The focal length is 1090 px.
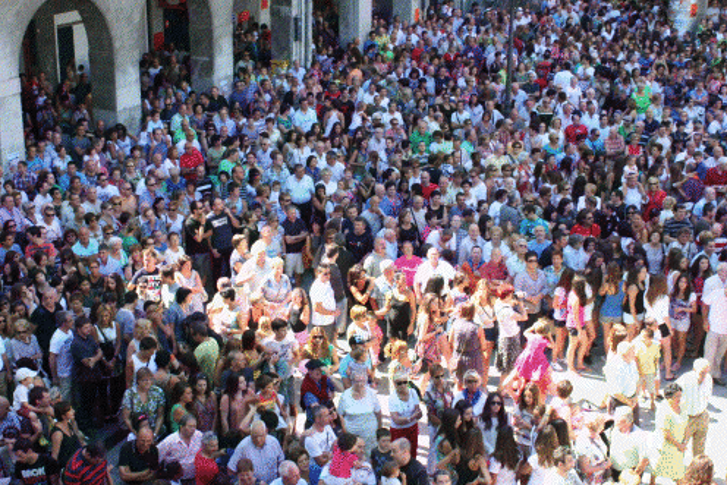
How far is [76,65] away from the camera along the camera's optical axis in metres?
21.9

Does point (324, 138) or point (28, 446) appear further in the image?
point (324, 138)

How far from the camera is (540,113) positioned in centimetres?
1806

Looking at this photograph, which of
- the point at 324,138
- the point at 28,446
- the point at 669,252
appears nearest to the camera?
the point at 28,446

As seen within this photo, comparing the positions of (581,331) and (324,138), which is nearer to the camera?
(581,331)

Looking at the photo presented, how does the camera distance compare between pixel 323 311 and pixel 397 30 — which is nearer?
pixel 323 311

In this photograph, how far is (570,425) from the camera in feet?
29.3

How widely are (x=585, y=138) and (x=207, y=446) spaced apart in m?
10.3

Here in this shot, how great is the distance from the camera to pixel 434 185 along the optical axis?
46.7 feet

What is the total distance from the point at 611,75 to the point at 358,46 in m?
5.70

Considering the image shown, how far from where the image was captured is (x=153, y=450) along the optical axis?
836 centimetres

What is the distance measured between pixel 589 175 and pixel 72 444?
9.05 m

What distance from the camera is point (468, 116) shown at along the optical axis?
17946 millimetres

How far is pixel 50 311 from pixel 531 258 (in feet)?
16.1

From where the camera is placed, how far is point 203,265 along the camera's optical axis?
13061mm

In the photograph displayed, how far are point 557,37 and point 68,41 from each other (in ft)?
34.0

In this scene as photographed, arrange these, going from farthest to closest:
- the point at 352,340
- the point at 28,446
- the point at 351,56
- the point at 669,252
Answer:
the point at 351,56, the point at 669,252, the point at 352,340, the point at 28,446

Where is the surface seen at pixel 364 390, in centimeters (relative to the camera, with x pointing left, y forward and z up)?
(-1, 907, -123)

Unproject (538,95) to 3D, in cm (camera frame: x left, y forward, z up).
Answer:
(-314, 1953, 263)

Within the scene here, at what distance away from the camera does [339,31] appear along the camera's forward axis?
2516 centimetres

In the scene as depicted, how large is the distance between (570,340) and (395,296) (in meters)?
1.96

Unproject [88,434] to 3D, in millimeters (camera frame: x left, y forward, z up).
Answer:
(2628, 10422, -1836)

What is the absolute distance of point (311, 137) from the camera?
51.6 feet
